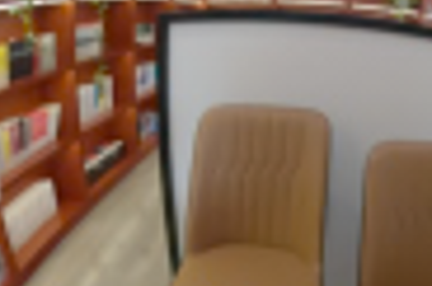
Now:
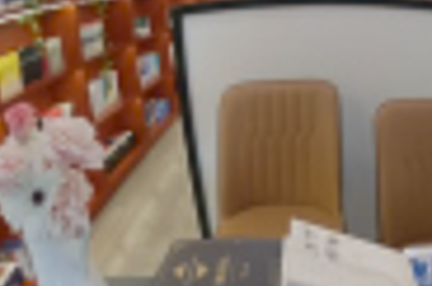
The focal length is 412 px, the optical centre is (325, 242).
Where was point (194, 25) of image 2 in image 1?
[181, 35]
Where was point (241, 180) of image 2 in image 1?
[213, 214]
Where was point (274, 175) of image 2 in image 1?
[250, 212]
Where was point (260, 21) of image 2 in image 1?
[252, 36]
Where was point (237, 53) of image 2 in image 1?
[223, 71]
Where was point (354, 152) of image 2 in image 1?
[343, 193]
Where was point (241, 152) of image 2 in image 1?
[216, 182]
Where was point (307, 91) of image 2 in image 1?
[295, 121]
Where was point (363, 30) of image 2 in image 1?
[366, 57]
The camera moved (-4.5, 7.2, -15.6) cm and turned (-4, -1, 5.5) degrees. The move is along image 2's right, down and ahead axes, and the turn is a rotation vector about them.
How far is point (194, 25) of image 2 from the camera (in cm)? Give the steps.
Same point in image 1: (181, 35)
Lens distortion: too large to triangulate
Estimated depth ~ 124.4 cm
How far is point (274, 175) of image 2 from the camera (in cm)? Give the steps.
Same point in image 1: (250, 212)
Lens distortion: small
Corrected for the turn = (250, 212) rotated by (4, 1, -5.5) degrees = (253, 190)
Shift in x = 253 - 274 = -21 px
Pixels from centre = 253 - 325 = -72 px
Depth = (focal length * move right - pixels from centre * move ahead) / shift = (412 * (-4.5) - (-72) * (-15.6)) / (-21) = (-1854 - 1123.2) / (-21) = -2977.2 / (-21) = 141.8 cm
